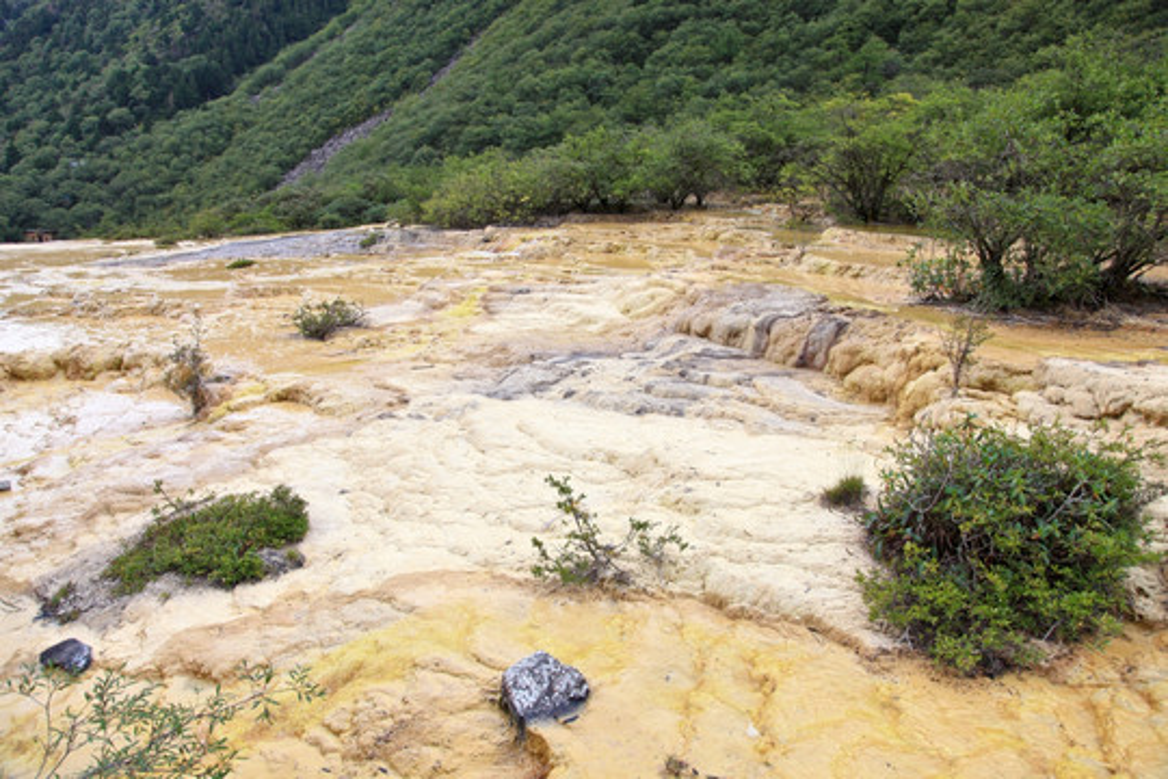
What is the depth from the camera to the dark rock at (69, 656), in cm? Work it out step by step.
Edges: (38, 657), (93, 657)
Actual size across the view ≈ 29.3 cm
Size in pixels = 93 − 38 = 55 px
Focal length ≈ 660 px
Depth = focal length × actual size / size in pixels = 660 × 29.3 / 55 = 351.6 cm
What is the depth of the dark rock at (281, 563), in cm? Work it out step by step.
Edges: (261, 561), (304, 561)
Actual size across the view ≈ 28.5 cm
Size in pixels = 304 − 261 = 43 px
Depth = focal length × actual size / size in pixels = 660 × 28.5 / 43 = 437.4 cm
